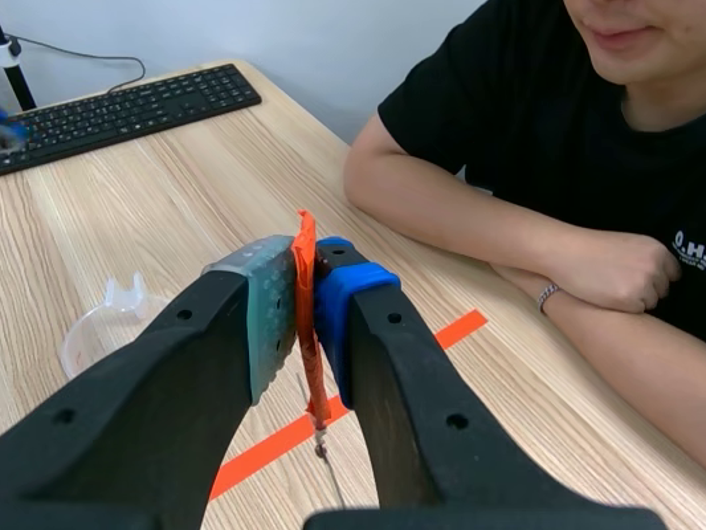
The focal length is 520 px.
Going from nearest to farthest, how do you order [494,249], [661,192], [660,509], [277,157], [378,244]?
[660,509], [661,192], [494,249], [378,244], [277,157]

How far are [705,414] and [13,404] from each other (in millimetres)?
594

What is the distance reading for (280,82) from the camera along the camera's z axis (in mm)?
935

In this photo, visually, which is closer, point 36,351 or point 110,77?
point 36,351

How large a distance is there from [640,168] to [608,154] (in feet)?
0.103

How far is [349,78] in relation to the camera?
0.918m

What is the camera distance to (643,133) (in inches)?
17.92

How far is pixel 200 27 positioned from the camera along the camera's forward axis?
0.872m

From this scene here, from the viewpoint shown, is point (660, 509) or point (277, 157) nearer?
point (660, 509)

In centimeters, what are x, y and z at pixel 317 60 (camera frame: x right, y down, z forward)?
(-6.3, -36.0, 89.7)

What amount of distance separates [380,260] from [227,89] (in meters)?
0.417

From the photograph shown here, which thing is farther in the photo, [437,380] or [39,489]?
[437,380]

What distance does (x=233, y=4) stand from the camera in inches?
32.98

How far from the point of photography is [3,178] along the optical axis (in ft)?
2.175

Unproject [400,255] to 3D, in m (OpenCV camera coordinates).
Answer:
(0.056, -0.012, 0.608)

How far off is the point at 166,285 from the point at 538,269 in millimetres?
395

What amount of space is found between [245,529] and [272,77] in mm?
759

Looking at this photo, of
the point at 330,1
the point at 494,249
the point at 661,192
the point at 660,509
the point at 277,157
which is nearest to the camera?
the point at 660,509

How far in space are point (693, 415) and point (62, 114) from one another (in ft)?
2.765

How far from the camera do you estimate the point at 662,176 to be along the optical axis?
0.461m

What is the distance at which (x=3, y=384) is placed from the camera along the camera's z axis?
47.4 cm

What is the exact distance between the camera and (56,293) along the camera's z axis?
546 millimetres

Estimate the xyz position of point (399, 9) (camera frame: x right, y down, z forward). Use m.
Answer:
(0.075, -0.413, 0.820)
